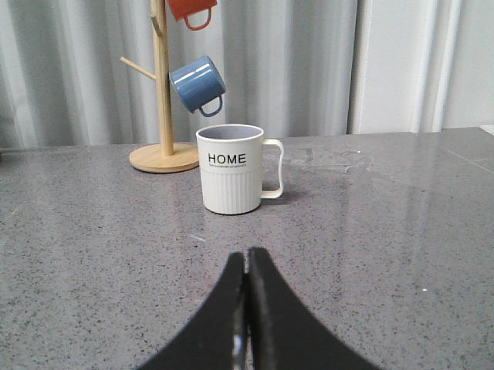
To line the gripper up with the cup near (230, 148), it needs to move 0.7 inches to the left.
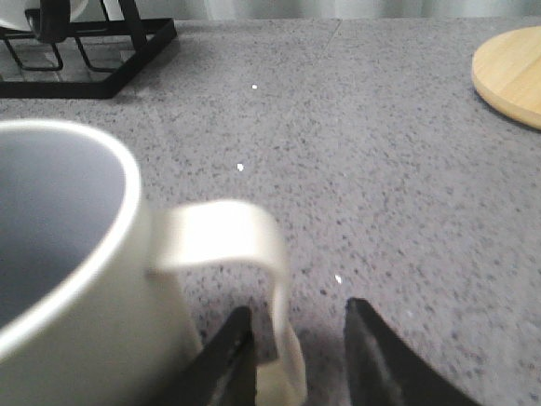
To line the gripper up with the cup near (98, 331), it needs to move 1.1 inches to the left.
